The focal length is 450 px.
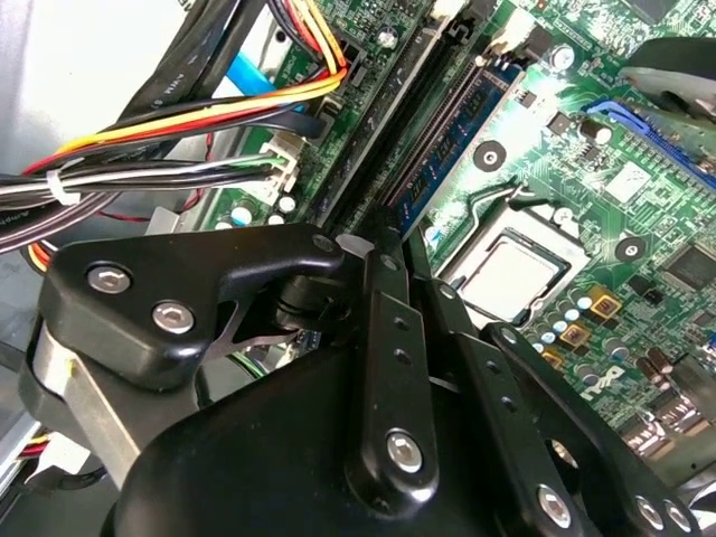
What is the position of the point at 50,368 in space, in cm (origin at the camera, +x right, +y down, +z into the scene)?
(-5.3, 1.8, 7.6)

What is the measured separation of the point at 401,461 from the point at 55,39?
0.190m

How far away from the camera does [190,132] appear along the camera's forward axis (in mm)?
111

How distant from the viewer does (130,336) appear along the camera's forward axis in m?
0.068

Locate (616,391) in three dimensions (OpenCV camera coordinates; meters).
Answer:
(0.132, 0.064, 0.223)

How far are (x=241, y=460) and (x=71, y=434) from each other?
44 mm

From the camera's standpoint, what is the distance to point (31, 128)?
17.8 centimetres

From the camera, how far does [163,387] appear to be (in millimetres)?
73

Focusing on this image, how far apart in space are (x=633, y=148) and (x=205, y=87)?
149 millimetres

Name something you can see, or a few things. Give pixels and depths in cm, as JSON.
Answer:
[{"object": "processor socket", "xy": [515, 281], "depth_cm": 18.4}]

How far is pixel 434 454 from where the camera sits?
0.222 ft

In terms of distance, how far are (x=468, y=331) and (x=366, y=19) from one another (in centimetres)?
10.3

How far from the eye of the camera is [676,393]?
219mm

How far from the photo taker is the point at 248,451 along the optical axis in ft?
0.202

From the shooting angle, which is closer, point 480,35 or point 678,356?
point 480,35

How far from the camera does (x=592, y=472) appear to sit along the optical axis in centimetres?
9.1

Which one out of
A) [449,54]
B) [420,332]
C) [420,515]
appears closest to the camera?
[420,515]

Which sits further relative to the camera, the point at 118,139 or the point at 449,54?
the point at 449,54
